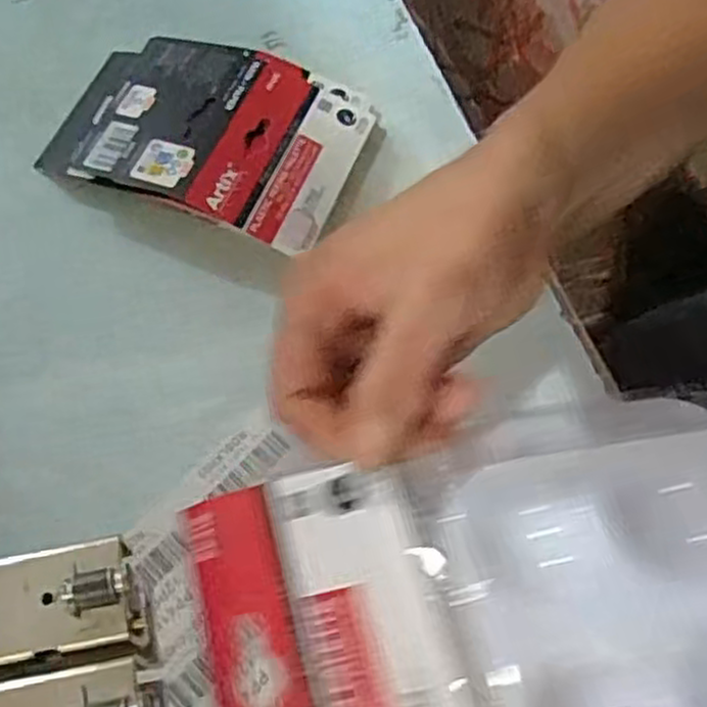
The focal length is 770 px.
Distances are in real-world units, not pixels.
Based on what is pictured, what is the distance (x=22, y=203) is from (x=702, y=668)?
13.40 inches

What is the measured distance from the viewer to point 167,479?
325 millimetres

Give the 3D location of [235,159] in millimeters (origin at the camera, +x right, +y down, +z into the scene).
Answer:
(-59, -96, 367)

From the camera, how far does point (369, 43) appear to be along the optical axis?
45.8 centimetres

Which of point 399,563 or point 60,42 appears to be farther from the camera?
point 60,42

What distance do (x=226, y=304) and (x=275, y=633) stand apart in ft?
0.591

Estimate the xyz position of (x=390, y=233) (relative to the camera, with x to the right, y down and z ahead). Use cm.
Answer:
(0.9, -3.8, 24.3)

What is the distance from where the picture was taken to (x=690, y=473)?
244mm

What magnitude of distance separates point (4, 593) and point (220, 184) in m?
0.223

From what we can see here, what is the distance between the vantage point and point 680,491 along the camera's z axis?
24.0 centimetres

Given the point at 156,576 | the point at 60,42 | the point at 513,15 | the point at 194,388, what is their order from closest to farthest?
the point at 156,576, the point at 194,388, the point at 60,42, the point at 513,15

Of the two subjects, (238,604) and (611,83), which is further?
(611,83)

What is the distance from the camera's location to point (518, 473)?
237 mm

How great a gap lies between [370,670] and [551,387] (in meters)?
0.186

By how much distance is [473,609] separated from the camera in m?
0.219

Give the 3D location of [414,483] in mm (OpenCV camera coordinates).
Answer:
(14, 36, 232)

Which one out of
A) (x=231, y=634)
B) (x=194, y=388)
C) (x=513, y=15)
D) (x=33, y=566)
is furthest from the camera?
(x=513, y=15)

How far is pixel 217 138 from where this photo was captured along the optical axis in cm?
36.8

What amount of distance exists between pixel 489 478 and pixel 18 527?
0.631 ft

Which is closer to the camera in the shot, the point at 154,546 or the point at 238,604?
the point at 238,604

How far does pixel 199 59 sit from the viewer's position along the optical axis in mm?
395

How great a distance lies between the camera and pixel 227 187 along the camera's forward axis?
359 mm

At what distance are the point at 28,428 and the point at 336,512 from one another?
6.61 inches
